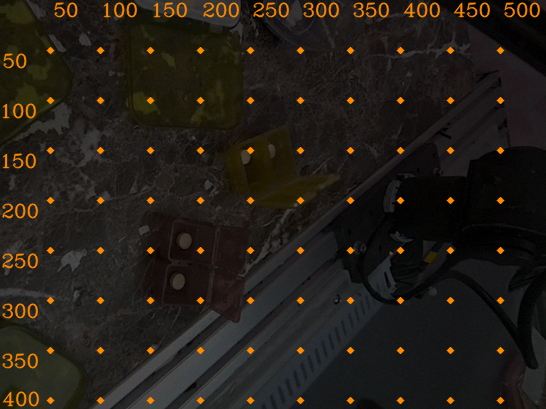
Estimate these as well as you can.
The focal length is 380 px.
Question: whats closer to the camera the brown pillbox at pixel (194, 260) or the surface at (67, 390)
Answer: surface at (67, 390)

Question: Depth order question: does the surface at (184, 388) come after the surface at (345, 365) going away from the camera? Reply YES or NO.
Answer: NO

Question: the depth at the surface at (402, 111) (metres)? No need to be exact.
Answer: 0.50

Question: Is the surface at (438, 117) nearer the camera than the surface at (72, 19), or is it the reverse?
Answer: surface at (72, 19)

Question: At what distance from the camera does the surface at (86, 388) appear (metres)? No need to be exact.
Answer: 0.23

